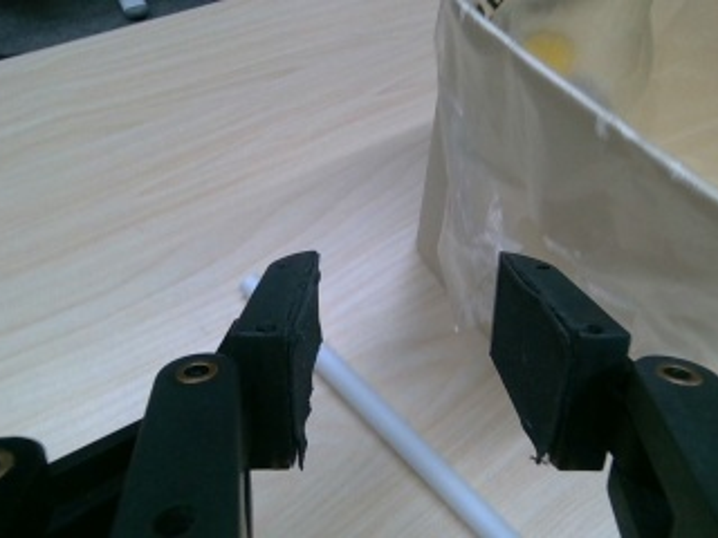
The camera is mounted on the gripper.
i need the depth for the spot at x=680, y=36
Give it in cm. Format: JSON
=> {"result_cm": 24.1}
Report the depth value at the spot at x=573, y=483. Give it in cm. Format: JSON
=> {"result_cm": 21.4}
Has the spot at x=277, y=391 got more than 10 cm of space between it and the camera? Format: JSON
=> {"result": false}
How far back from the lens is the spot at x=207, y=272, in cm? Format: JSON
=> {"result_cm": 26.8}
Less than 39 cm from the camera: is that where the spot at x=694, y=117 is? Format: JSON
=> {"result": true}
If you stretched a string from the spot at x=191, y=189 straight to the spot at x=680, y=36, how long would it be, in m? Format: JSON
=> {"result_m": 0.280}
